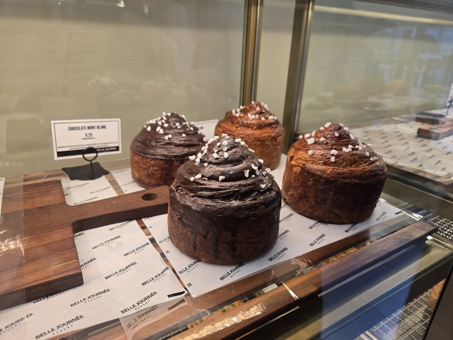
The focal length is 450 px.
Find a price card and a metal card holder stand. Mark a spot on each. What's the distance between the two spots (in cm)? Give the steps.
Price card: pixel (85, 137), depth ≈ 53.9 cm
Metal card holder stand: pixel (87, 168), depth ≈ 58.6 cm
Difference across the image ≈ 3.9 cm
Depth difference = 58.6 - 53.9 = 4.7 cm
Straight-line distance = √(difference across the image² + depth difference²) = √(3.9² + 4.7²) = 6.1 cm
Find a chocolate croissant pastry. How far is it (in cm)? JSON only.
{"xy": [224, 204], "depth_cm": 39.2}
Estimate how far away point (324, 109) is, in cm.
70.1
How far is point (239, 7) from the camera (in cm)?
65.2
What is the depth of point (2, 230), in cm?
42.4
